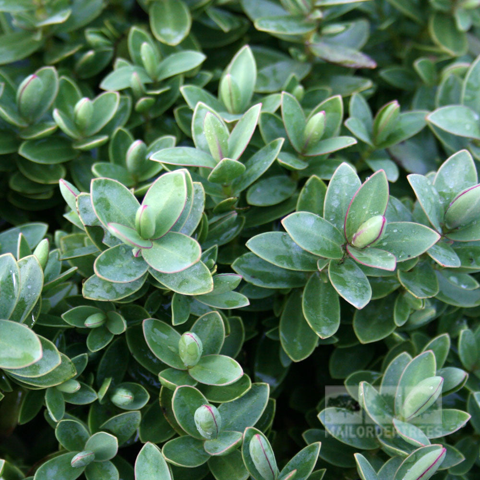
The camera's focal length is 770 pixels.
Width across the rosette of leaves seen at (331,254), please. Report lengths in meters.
0.048 meters
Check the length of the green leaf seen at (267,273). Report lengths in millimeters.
23 millimeters
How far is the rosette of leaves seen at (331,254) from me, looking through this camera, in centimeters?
21.9 centimeters
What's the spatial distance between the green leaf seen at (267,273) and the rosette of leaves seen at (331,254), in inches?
1.0 inches
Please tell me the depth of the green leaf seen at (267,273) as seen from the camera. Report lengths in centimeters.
23.6 centimeters
